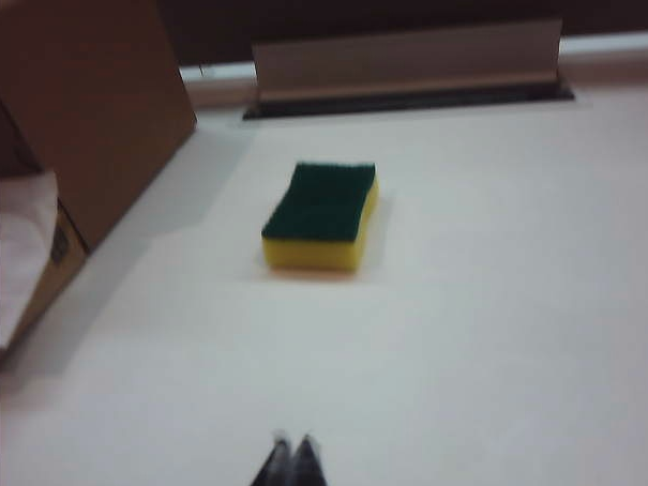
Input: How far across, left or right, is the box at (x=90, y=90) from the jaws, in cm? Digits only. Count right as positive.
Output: -20.1
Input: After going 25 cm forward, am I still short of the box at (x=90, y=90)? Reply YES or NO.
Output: YES
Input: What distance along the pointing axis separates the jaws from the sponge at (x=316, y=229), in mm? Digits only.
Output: 241
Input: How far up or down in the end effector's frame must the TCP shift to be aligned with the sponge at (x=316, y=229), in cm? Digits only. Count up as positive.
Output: -8.3
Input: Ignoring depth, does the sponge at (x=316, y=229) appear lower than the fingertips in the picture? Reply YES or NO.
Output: NO
